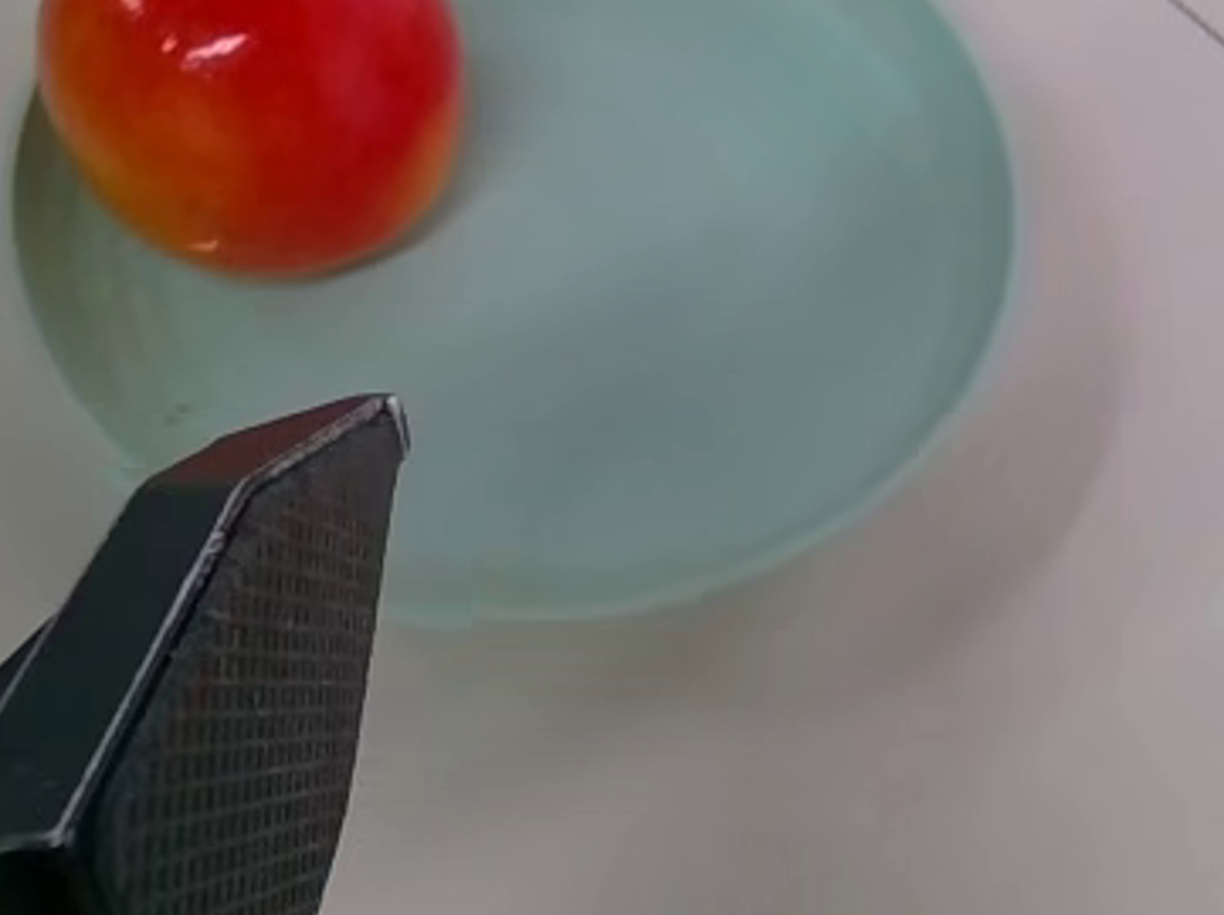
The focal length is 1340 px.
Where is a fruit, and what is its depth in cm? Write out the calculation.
Location: (249, 28)
Opposite edges: (38, 62), (456, 62)
Size in the image = 456 - 38 = 418 px
Physical size ≈ 6.9 cm
Distance = focal length × physical size / size in the image = 1340 × 6.9 / 418 = 22.1 cm
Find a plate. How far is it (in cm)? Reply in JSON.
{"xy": [693, 306], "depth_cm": 27.1}
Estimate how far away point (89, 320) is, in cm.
24.7
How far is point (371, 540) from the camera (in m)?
0.097
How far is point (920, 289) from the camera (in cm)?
27.3
